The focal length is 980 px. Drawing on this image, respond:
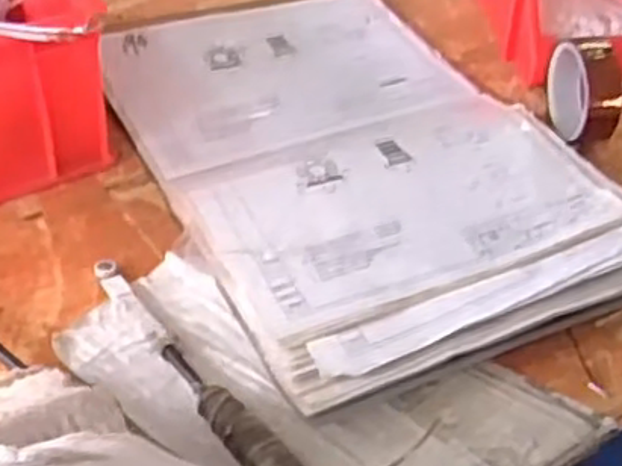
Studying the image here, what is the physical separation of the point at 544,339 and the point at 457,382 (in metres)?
0.078

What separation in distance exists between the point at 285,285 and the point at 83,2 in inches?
10.61

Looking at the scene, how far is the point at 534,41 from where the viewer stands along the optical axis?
2.847ft

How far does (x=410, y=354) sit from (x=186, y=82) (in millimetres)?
368

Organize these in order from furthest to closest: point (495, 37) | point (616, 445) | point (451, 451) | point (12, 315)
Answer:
point (495, 37) → point (616, 445) → point (12, 315) → point (451, 451)

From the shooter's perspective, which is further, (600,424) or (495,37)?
(495,37)

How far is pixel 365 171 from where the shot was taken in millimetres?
760

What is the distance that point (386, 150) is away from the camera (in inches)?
31.36

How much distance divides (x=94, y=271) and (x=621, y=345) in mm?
378

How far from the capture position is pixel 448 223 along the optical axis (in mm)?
719

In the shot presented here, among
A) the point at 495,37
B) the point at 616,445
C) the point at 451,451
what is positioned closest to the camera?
the point at 451,451

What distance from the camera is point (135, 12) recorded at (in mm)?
992

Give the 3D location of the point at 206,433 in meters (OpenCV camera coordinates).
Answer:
(-0.064, 0.124, 0.612)

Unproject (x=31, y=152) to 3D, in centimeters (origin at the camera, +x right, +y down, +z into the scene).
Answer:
(-21.0, -6.1, 76.2)

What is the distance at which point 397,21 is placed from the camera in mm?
973

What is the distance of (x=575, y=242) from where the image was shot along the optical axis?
27.69 inches

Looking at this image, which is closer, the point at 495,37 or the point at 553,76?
the point at 553,76

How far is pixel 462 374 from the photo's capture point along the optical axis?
0.646m

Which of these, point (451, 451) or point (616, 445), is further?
point (616, 445)

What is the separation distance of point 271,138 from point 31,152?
19.0cm

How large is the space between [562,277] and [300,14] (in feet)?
1.402

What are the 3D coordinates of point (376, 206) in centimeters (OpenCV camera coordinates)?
(4.9, -2.0, 72.8)

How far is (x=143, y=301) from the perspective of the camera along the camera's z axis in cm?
68.9
